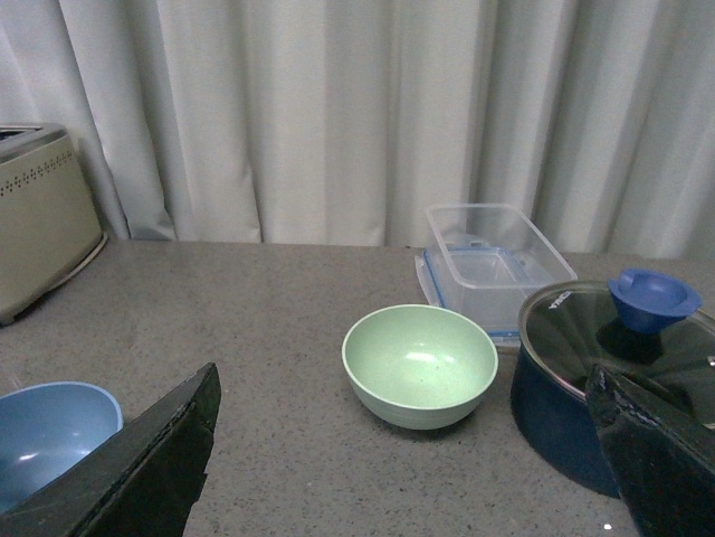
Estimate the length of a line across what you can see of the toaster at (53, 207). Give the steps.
Actual span ≈ 21.8 cm
Opposite edges: (53, 124), (53, 288)
Span in the image = 288 - 124 = 164 px
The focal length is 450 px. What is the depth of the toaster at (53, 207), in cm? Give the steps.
Depth = focal length × actual span / span in the image = 450 × 21.8 / 164 = 59.8 cm
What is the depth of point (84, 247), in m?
0.651
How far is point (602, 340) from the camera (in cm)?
36.7
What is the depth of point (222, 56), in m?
0.552
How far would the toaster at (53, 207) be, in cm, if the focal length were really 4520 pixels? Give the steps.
Depth = focal length × actual span / span in the image = 4520 × 21.8 / 164 = 600.8 cm
